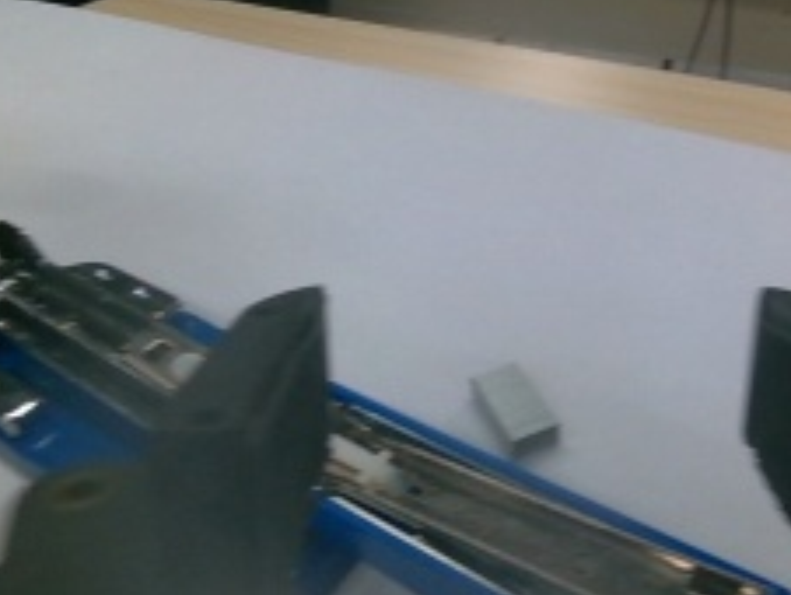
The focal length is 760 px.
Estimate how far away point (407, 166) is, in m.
0.291
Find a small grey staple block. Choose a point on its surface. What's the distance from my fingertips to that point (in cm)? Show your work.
Where the fingertips would meet: pixel (531, 337), depth ≈ 11.2 cm
Small grey staple block: pixel (516, 404), depth ≈ 18.5 cm
Ahead = object depth - fingertip depth = 18.5 - 11.2 = 7.3 cm
Right of the fingertips ≈ 0.2 cm
Down from the fingertips ≈ 2.0 cm
Total distance = √(ahead² + right² + down²) = √(7.3² + 0.2² + 2.0²) = 7.6 cm
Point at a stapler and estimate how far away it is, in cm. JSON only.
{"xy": [519, 519], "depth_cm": 12.6}
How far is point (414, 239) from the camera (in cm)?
25.3
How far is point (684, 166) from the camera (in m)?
0.279
